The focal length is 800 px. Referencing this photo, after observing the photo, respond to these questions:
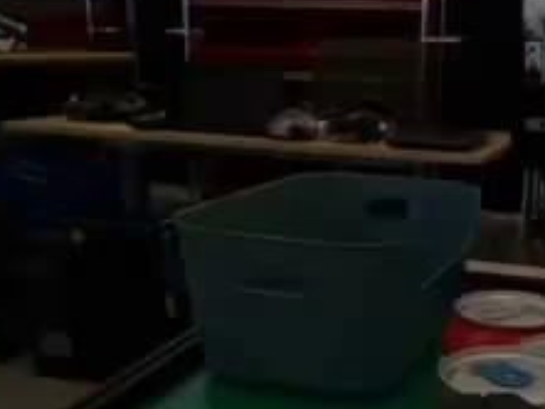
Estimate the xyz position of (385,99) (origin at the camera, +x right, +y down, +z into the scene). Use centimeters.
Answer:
(47.5, -42.7, 332.0)

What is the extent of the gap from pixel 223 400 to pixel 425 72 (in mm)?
3032

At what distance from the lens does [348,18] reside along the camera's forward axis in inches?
151.26

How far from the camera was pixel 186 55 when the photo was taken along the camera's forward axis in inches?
167.23

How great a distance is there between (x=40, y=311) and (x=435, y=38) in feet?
6.864

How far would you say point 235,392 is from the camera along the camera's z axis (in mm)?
576

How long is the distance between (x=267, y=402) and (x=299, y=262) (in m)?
0.105

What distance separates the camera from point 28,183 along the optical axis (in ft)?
11.311

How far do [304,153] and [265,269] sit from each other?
2.081 m

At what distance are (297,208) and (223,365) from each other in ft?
0.698

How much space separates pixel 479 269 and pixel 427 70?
2.771 meters

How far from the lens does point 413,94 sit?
332.0 centimetres

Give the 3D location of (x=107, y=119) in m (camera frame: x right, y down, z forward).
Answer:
(-0.595, -0.306, 3.169)

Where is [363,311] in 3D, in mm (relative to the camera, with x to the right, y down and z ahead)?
(62, 72, 529)

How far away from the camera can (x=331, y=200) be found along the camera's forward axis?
0.780m

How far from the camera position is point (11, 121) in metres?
3.231

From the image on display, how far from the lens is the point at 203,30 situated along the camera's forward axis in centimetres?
415.0

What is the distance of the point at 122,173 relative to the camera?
131.86 inches
